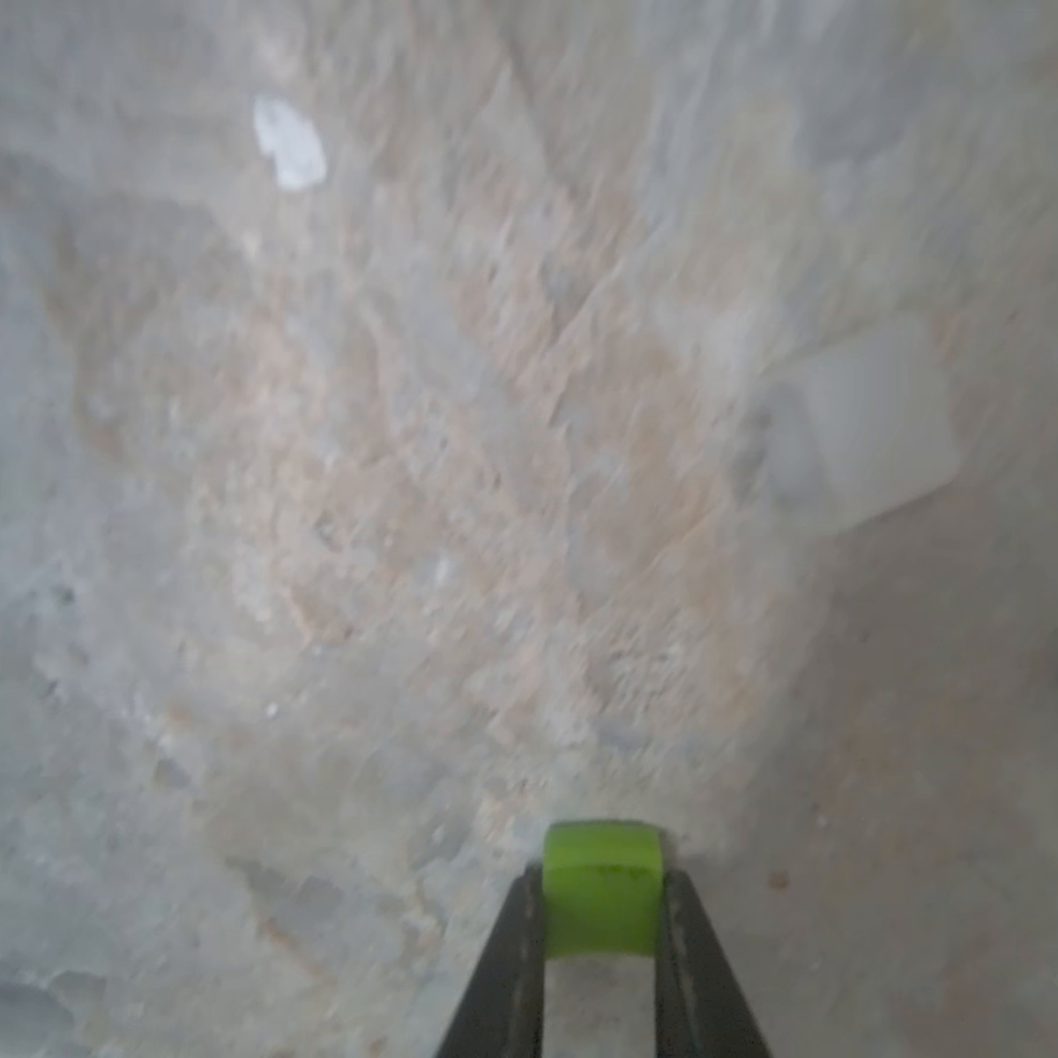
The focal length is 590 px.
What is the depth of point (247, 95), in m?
0.07
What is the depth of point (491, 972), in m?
0.07
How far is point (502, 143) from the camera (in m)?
0.07
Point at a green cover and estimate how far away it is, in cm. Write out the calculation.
Pixel: (600, 883)
Edges: (542, 890), (662, 890)
Size in the image = 662 - 542 = 120 px
Real size: about 1.7 cm
Distance = focal length * real size / size in the image = 590 * 1.7 / 120 = 8.4 cm
